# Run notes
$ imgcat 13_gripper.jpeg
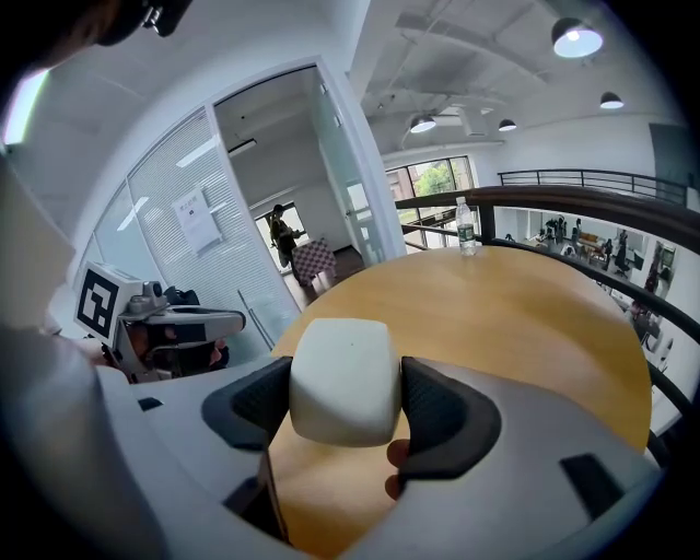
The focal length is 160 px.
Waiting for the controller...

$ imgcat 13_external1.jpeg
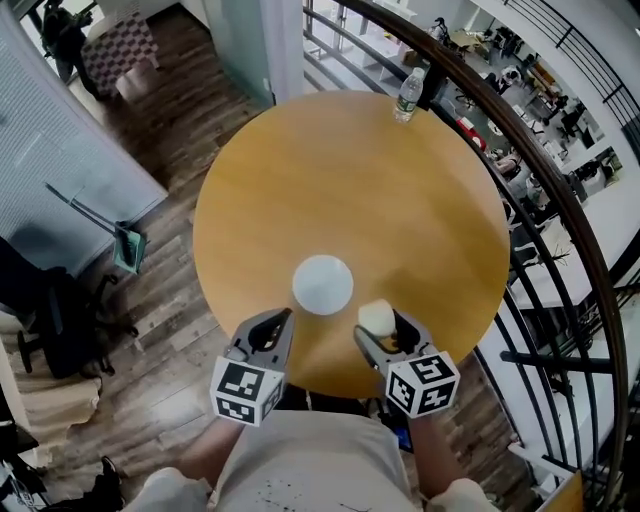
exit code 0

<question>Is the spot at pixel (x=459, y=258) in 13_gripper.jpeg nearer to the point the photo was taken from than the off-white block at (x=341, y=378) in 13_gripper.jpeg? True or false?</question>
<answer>false</answer>
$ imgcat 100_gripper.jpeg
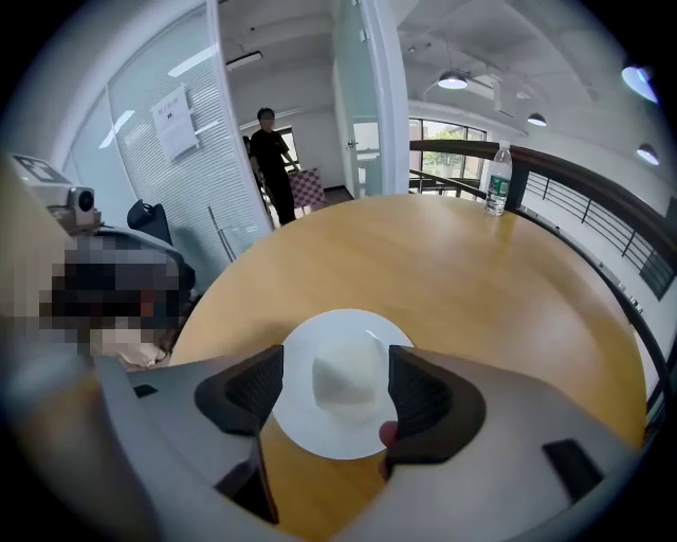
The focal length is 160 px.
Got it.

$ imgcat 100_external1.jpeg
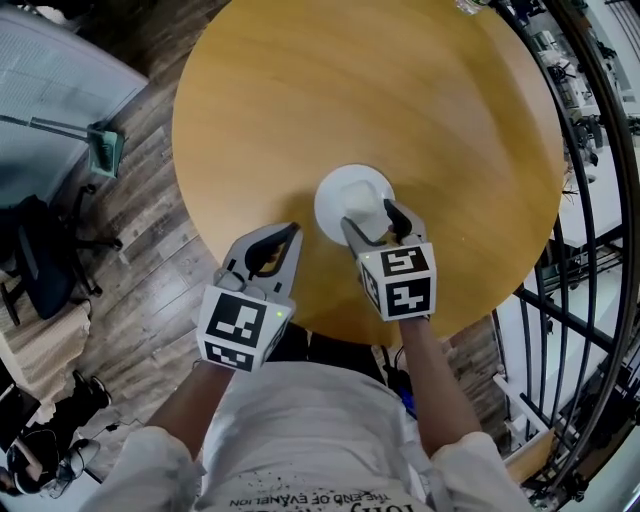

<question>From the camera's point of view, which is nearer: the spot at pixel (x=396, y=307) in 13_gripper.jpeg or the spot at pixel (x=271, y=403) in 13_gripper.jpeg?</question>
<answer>Comparing the spot at pixel (x=396, y=307) in 13_gripper.jpeg with the spot at pixel (x=271, y=403) in 13_gripper.jpeg, the nearer to the camera is the spot at pixel (x=271, y=403) in 13_gripper.jpeg.</answer>
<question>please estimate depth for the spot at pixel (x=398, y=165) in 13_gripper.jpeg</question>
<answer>The spot at pixel (x=398, y=165) in 13_gripper.jpeg is at a depth of 383.0 cm.</answer>
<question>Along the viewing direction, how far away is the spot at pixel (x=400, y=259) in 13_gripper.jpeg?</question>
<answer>The estimated depth of the spot at pixel (x=400, y=259) in 13_gripper.jpeg from the camera is 77.9 cm.</answer>
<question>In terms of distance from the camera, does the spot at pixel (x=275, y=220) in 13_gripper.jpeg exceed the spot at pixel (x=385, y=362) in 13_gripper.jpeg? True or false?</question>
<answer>true</answer>
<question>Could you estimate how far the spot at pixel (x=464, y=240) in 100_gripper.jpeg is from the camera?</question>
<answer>The camera sees the spot at pixel (x=464, y=240) in 100_gripper.jpeg at a depth of 29.1 cm.</answer>
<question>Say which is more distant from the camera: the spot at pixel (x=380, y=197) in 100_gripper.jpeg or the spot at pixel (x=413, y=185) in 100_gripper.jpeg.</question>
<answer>Between the spot at pixel (x=380, y=197) in 100_gripper.jpeg and the spot at pixel (x=413, y=185) in 100_gripper.jpeg, the greater distance from the camera belongs to the spot at pixel (x=413, y=185) in 100_gripper.jpeg.</answer>
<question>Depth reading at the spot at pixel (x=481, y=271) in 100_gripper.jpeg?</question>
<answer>The distance between the lens and the spot at pixel (x=481, y=271) in 100_gripper.jpeg is 21.8 cm.</answer>
